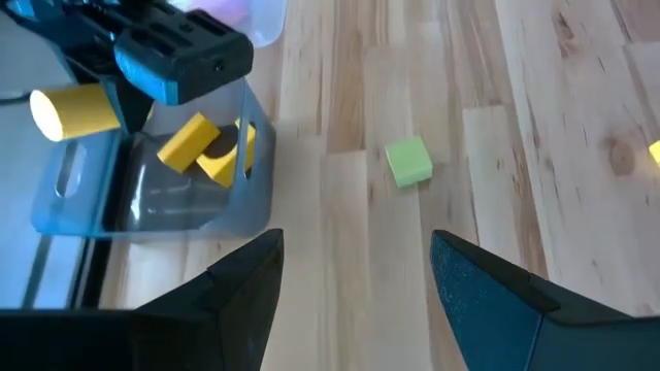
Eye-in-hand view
Comparing how far the surface at 361,126 and the surface at 130,56 are from the camera, the farther is the surface at 361,126.
In this image, the depth of the surface at 489,278 is roughly 8 centimetres.
The depth at the surface at 474,342 is 8 centimetres.
From the viewpoint of this photo, the surface at 644,171 is 25 centimetres away.
